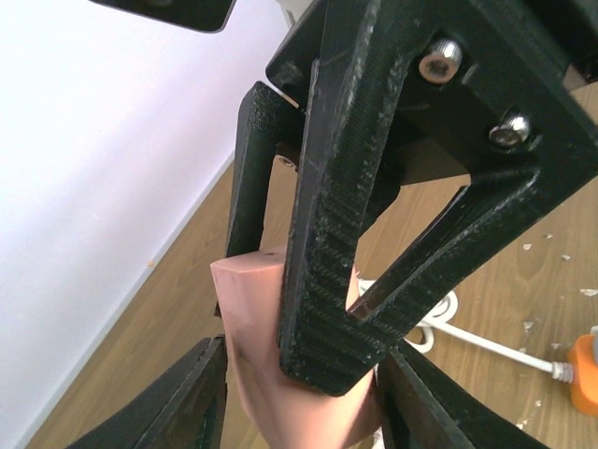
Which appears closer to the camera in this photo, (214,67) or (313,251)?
(313,251)

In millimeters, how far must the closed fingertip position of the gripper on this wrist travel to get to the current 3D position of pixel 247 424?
291

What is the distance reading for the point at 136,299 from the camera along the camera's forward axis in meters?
0.489

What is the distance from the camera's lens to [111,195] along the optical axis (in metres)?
0.459

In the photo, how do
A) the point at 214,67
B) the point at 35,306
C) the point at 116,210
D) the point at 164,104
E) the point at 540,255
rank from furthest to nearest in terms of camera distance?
the point at 214,67, the point at 164,104, the point at 116,210, the point at 35,306, the point at 540,255

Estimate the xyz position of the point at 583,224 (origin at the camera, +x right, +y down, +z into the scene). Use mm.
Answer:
(275, -4, 349)

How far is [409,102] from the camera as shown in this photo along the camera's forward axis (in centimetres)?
7.7

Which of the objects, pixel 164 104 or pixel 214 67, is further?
pixel 214 67

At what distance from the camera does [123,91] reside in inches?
17.72

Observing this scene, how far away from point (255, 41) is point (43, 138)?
391 mm

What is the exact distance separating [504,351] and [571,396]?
5.0 cm

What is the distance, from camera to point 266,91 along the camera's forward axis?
0.398 feet

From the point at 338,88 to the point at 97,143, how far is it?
45.0cm

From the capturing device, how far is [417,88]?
0.072m

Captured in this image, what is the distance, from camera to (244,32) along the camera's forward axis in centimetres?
60.8

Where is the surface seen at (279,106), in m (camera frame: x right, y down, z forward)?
(-0.006, -0.041, 0.123)

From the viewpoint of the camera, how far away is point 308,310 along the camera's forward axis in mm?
67

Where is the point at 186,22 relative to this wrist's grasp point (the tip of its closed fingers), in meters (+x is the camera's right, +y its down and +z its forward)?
(-0.038, -0.104, 0.028)

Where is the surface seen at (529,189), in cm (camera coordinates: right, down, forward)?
(4.7, -0.8, 7.4)

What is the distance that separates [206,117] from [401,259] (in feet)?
1.790

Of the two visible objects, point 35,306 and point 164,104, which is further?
point 164,104

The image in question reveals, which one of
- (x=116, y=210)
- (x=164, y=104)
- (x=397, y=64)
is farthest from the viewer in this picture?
(x=164, y=104)

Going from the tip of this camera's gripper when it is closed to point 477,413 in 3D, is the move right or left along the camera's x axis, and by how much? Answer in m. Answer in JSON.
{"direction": "right", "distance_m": 0.027}

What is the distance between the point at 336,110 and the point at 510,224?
0.044 meters

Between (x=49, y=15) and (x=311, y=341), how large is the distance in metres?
0.464

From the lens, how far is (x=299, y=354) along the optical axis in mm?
68

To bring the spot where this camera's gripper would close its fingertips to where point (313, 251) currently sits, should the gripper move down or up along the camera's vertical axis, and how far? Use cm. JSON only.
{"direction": "up", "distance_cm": 3.0}
